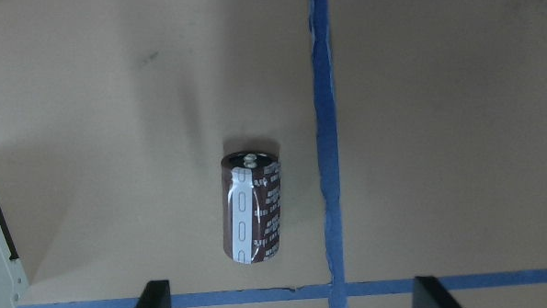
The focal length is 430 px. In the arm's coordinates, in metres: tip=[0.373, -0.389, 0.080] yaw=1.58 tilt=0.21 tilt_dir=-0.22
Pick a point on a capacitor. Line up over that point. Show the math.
Capacitor: at (253, 207)
Spot straight below the gripper: (284, 198)
Error right in the image ≈ -0.016 m
Error up in the image ≈ 0.009 m, after correcting for the viewing angle (in raw pixels, the point is below the landing spot)
Image right, in the arm's axes = (cos(yaw), sin(yaw)) = (cos(1.58), sin(1.58)) = (-0.009, 1.000)
Image up, in the arm's axes = (-sin(yaw), cos(yaw)) = (-1.000, -0.009)
Move = error right · image right + error up · image up = -0.016 · (-0.009, 1.000) + 0.009 · (-1.000, -0.009) = (-0.009, -0.016) m
New position = tip + move = (0.373, -0.389) + (-0.009, -0.016) = (0.364, -0.405) m
Length of the move = √((-0.009)² + (-0.016)²) = 0.018 m
Lined up before the move (within 0.02 m)? 0.018 < 0.02, so yes
